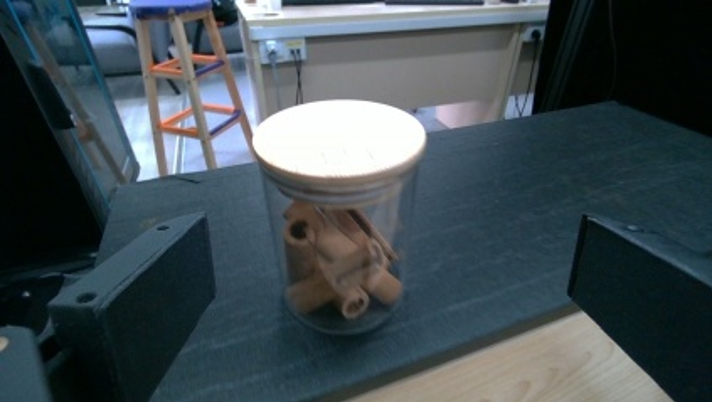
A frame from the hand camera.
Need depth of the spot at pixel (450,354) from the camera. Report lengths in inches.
The camera is 7.0in from the spot at pixel (450,354).
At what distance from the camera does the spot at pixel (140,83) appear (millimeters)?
Roughly 2890mm.
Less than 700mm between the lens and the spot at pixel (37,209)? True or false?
False
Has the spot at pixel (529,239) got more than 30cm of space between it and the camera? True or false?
False
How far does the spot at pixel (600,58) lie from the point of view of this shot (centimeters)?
Roughly 130.6cm.
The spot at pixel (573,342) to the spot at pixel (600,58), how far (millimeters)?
Approximately 1295mm.
